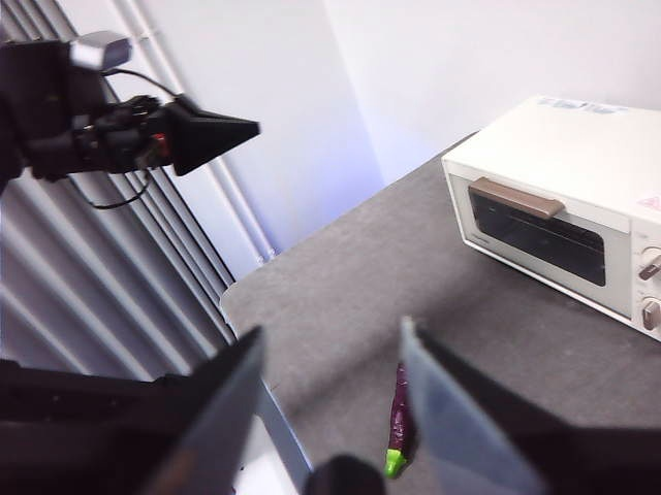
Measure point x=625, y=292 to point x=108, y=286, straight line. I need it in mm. Roughly 1460 mm
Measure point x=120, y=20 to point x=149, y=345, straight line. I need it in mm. Roughly 1057 mm
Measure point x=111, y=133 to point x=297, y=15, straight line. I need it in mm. Roughly 1161 mm
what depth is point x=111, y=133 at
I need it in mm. Roughly 414 mm
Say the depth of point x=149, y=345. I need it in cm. Roughly 167.2 cm
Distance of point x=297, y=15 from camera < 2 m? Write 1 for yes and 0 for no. 1
